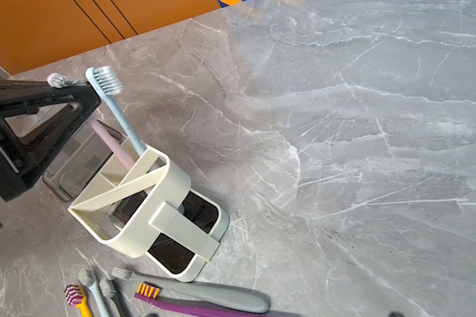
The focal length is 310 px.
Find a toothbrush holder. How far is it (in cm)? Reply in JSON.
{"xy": [157, 219], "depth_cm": 25.6}
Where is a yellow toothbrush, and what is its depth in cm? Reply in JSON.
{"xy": [75, 299], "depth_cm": 34.2}
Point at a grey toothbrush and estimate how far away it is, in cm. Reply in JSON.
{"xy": [234, 299], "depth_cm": 29.6}
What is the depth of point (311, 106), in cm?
39.3
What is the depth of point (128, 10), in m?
0.631
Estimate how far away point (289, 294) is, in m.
0.286
